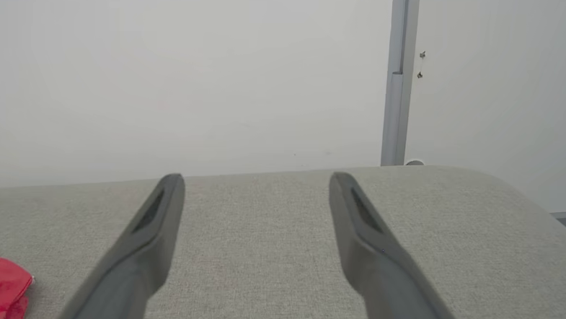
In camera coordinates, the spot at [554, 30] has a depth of 72.4 cm.
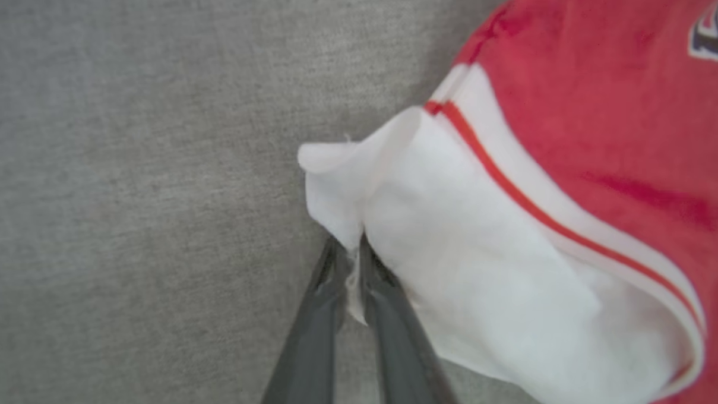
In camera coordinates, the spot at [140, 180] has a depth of 8.5 cm.
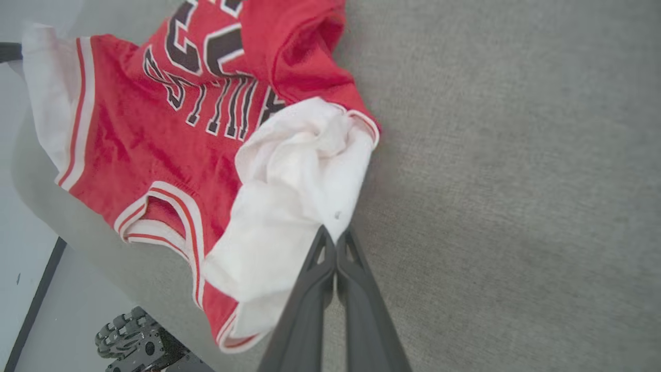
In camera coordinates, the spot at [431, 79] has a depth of 18.0 cm.
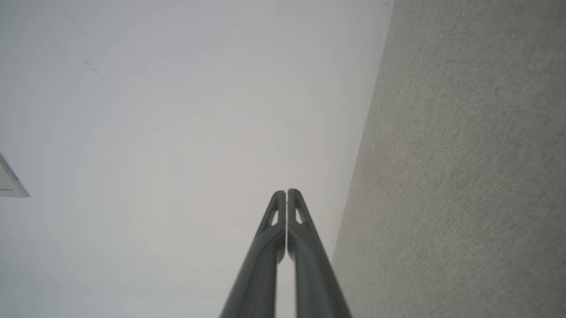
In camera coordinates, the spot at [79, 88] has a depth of 53.6 cm.
